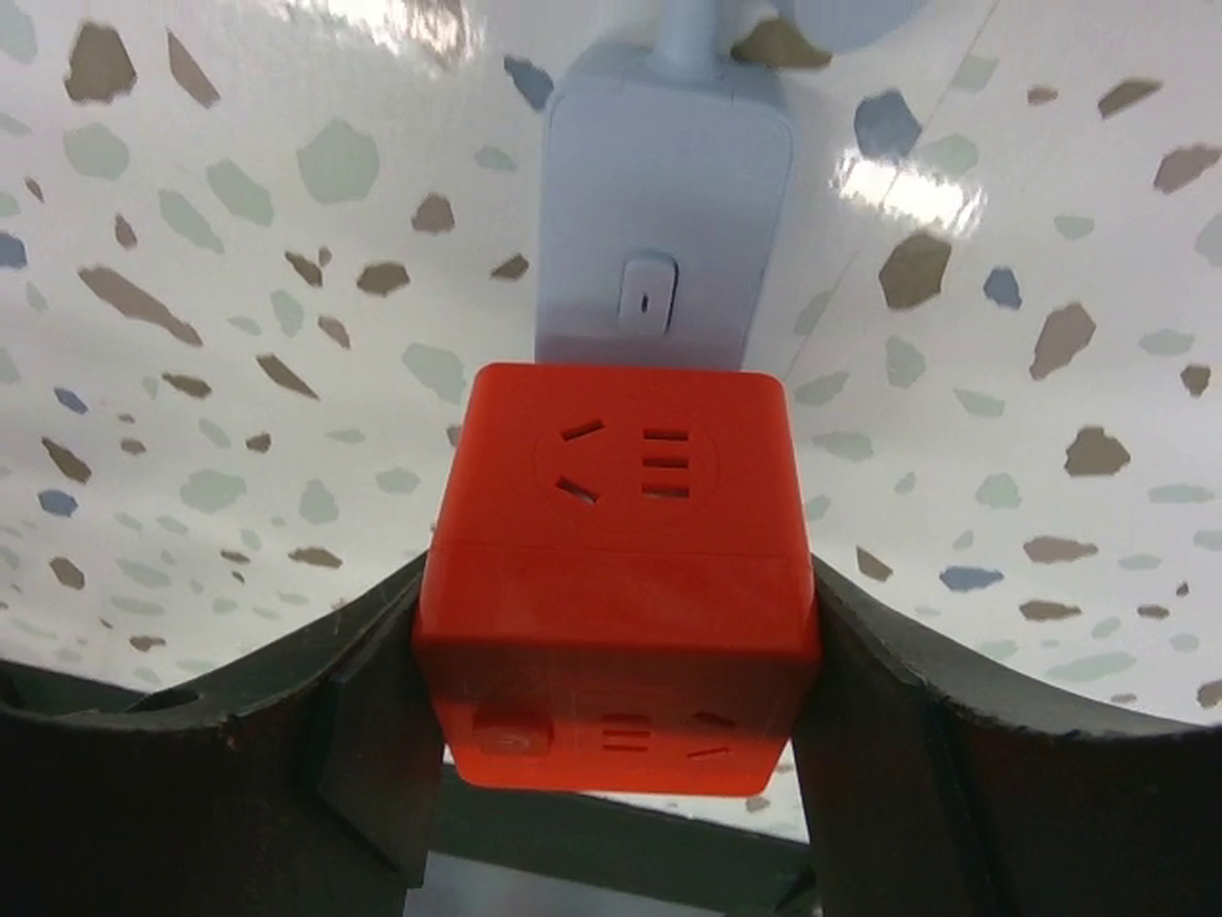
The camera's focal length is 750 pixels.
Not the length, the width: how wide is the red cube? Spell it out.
six centimetres
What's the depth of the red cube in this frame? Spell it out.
eleven centimetres
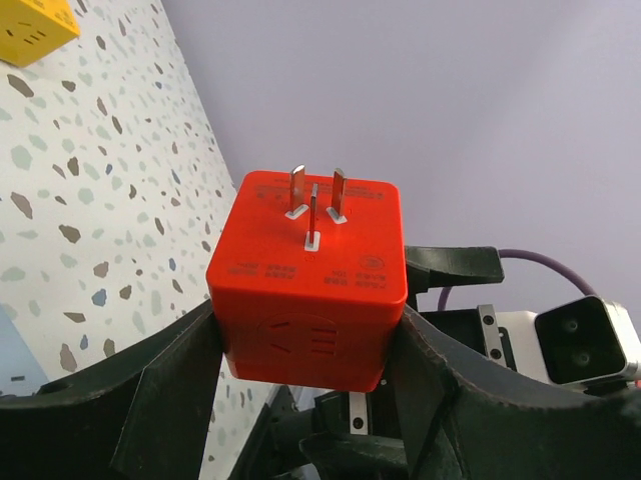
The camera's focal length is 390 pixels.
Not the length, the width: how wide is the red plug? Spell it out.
six centimetres
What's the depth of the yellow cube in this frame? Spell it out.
twenty-nine centimetres
